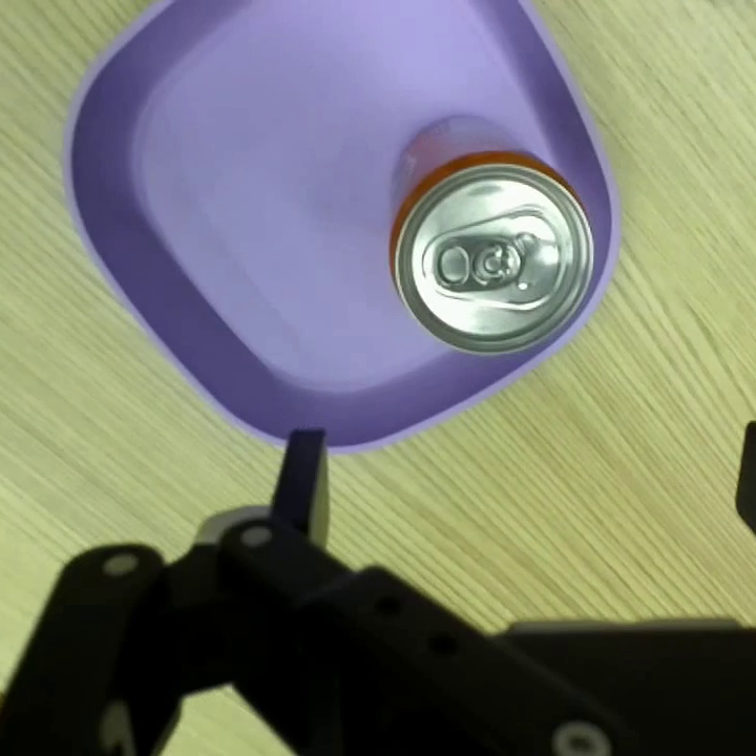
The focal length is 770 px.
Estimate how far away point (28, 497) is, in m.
0.372
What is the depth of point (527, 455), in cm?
35.8
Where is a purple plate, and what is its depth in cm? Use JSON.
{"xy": [257, 210], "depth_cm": 31.1}
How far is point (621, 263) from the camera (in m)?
0.319
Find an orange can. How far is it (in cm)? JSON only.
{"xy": [495, 257], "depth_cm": 20.9}
